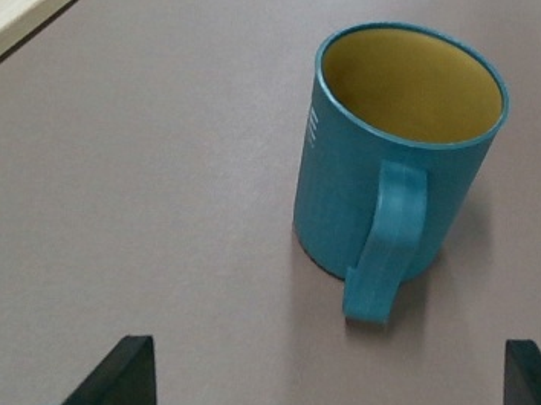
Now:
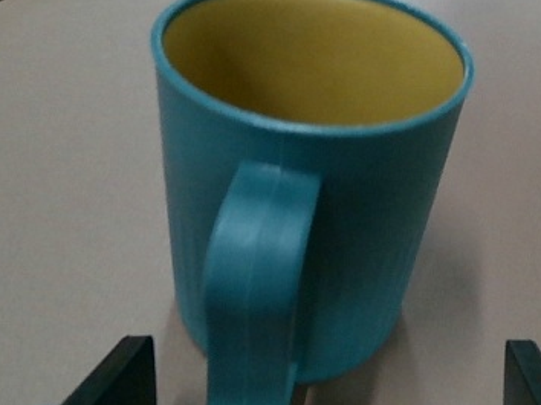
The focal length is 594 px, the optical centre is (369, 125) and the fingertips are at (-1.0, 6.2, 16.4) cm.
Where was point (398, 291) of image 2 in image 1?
[443, 233]
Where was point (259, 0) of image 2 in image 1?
[376, 38]
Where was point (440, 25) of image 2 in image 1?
[487, 64]
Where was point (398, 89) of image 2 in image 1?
[463, 112]
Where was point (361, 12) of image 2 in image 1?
[439, 51]
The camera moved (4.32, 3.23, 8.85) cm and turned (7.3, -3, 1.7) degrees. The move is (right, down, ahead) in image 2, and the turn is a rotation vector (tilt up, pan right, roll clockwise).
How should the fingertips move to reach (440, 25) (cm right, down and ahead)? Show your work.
Same point in image 1: (487, 64)
Lens distortion: small
Without the rotation = (487, 64) rotated by (-7.3, 3, -1.7) degrees = (518, 136)
Parallax in y = 136 - 25 = 111 px
Pixels from centre = 136 - 125 = 11 px
Depth = (focal length × move down - pixels from centre × move ahead) / parallax = (594 × 3.23 - 11 × 8.85) / 111 = (1918.62 - 97.35) / 111 = 1821.27 / 111 = 16.4 cm
Right of the camera = (x - centre x) × depth / focal length = (440 - 369) × 16.4 / 594 = 2.0 cm
Down from the camera = (y - centre y) × depth / focal length = (25 - 125) × 16.4 / 594 = -2.8 cm
From the fingertips = (right, down, depth) - fingertips = (2.0, -2.8, 16.4) - (-1.0, 6.2, 16.4) = (3.0, -9.0, 0.0) cm
If I closed now, would that point be between the fingertips? no
